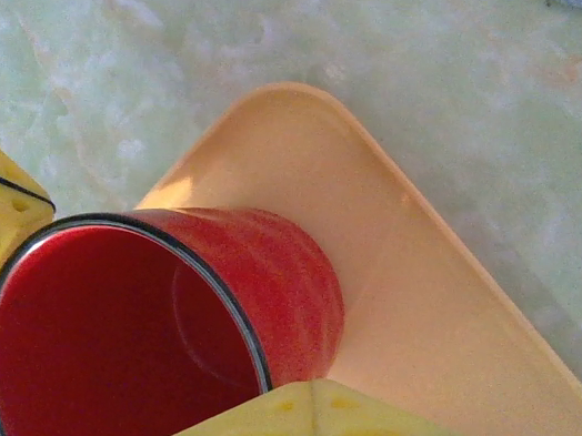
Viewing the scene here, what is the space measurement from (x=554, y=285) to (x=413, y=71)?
0.092 meters

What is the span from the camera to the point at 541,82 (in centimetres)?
14.5

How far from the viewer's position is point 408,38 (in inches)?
6.28

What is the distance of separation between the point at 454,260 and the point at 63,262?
12.8 centimetres

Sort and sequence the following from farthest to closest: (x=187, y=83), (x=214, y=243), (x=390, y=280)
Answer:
(x=187, y=83)
(x=390, y=280)
(x=214, y=243)

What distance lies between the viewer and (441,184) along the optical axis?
0.521 feet

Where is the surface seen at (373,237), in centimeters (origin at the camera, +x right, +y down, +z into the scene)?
(3.2, 0.8, 16.5)

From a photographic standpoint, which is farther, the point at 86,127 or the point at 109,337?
the point at 86,127

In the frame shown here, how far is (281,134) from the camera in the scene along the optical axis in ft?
0.572

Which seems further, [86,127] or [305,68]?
[86,127]

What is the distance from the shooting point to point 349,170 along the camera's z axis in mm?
166

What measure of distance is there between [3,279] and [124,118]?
111 millimetres

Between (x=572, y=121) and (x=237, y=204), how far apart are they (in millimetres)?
128

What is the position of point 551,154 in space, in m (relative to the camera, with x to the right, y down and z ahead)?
(0.089, -0.022, 0.146)

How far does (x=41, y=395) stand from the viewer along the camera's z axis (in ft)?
0.431

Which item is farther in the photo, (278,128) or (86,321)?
(278,128)

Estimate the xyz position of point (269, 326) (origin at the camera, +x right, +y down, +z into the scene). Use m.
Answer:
(-0.005, 0.025, 0.099)

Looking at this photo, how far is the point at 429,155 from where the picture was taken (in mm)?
160

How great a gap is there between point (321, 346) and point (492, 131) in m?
0.096

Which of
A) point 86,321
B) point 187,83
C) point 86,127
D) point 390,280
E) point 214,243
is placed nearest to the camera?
point 214,243

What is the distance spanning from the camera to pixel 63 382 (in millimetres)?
138

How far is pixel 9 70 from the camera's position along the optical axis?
23.0 cm
